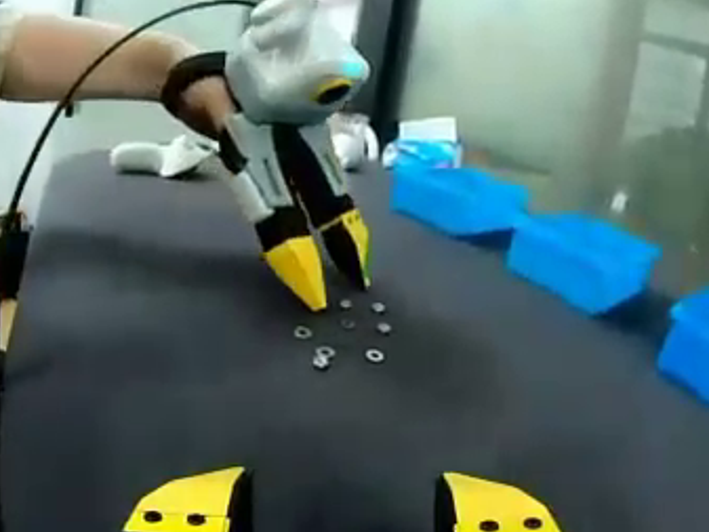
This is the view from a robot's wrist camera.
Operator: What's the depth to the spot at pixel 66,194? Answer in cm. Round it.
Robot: 43cm
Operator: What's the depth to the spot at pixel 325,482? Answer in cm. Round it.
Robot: 16cm
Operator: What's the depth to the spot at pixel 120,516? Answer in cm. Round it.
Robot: 13cm
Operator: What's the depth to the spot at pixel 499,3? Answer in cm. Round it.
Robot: 70cm
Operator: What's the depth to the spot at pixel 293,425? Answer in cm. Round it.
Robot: 19cm
